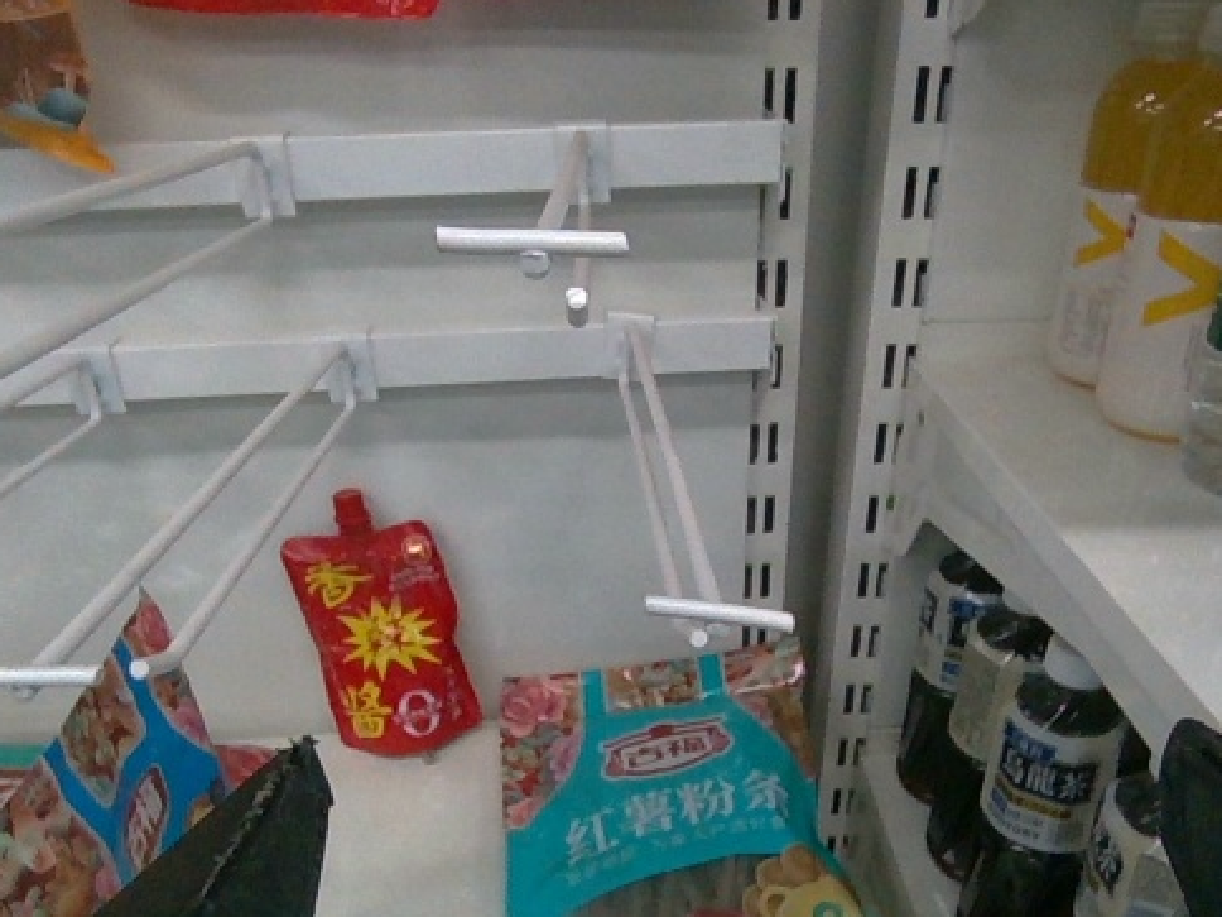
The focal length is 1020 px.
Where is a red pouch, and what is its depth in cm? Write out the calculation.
Pixel: (374, 592)
Edge pixels: (317, 643), (454, 598)
Size in the image = sqrt((454 - 317)^2 + (643 - 598)^2) = 144 px
Physical size ≈ 9.0 cm
Distance = focal length * physical size / size in the image = 1020 * 9.0 / 144 = 63.8 cm
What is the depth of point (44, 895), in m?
0.31
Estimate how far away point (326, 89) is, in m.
0.47
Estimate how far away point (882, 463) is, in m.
0.62
